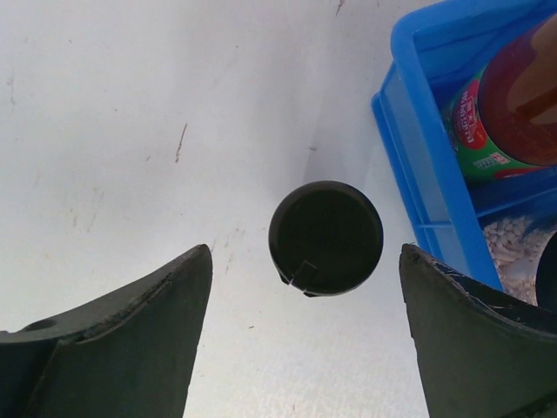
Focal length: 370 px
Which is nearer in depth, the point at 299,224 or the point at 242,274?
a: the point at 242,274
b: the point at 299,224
b
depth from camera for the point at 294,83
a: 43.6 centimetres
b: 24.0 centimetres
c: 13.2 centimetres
b
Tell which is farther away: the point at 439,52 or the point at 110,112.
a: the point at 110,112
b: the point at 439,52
a
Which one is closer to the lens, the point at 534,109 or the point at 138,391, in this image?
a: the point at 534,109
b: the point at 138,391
b
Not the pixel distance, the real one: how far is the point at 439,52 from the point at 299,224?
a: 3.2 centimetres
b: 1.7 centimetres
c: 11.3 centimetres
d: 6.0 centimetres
c
